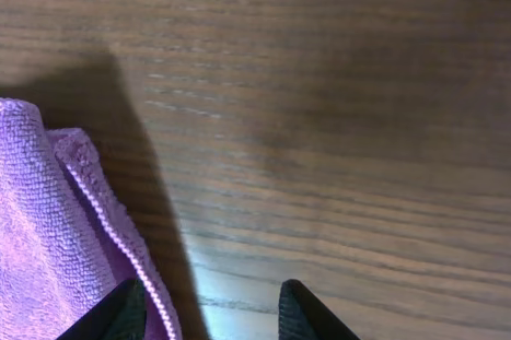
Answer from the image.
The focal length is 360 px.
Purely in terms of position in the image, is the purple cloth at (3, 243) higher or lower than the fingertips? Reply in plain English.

In the image, the purple cloth at (3, 243) appears higher than the fingertips.

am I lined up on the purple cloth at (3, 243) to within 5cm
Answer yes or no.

no

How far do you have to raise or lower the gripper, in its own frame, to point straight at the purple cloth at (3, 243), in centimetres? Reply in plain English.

Go 3.3cm down.

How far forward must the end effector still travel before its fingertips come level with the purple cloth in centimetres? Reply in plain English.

7.6cm.

